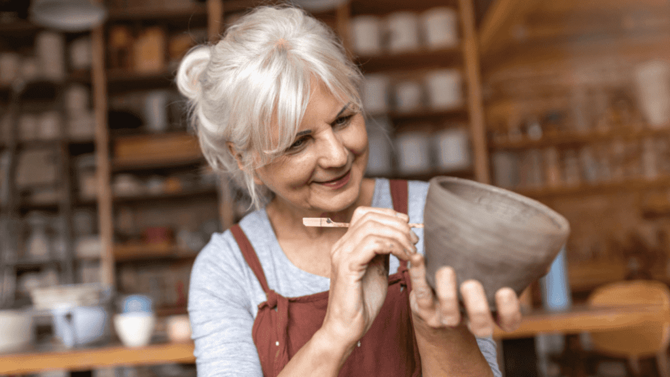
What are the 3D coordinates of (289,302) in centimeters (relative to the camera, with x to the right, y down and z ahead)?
(-9, 22, 98)

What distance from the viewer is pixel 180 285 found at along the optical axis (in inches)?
125

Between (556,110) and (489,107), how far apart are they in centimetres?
53

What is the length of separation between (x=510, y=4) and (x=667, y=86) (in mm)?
1536

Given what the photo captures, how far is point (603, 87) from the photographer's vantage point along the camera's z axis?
3.96 metres

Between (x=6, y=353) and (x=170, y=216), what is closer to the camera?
(x=6, y=353)

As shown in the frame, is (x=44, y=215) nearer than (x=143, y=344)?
No

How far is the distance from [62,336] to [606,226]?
379 cm

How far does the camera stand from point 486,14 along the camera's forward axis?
345 centimetres

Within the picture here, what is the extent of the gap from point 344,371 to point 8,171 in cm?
285

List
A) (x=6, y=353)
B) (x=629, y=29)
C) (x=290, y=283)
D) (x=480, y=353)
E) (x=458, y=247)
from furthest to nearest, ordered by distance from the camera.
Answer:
(x=629, y=29) > (x=6, y=353) > (x=290, y=283) > (x=480, y=353) > (x=458, y=247)

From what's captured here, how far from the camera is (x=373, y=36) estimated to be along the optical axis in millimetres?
3287

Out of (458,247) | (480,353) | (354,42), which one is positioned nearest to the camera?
(458,247)

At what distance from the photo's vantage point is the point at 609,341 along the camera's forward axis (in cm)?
257

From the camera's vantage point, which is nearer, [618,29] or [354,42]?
[354,42]

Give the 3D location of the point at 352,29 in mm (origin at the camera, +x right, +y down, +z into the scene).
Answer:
(117, -1034, 3277)

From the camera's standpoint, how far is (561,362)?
275 centimetres

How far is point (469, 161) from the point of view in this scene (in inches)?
130

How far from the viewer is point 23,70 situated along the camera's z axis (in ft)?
11.5

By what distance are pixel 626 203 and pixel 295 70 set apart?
3.85 meters

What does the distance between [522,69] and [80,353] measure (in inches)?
147

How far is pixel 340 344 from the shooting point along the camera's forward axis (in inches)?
28.4

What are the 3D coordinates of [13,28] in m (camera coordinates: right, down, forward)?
(-2.24, -1.12, 3.52)
